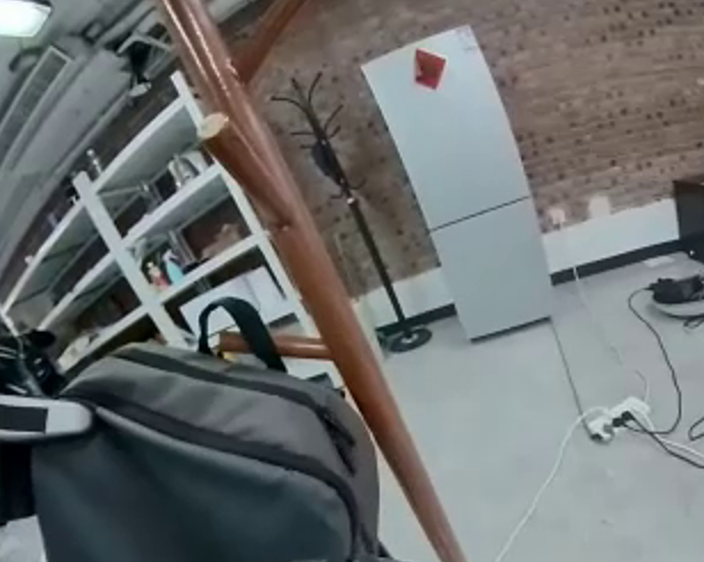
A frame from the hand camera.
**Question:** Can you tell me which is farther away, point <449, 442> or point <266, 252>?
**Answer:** Point <266, 252>

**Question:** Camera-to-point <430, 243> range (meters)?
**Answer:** ~2.27 m

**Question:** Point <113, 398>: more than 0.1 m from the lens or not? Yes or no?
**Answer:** Yes

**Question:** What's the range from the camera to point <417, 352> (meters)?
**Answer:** ~2.01 m

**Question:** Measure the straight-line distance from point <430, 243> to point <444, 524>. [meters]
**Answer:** ~2.08 m

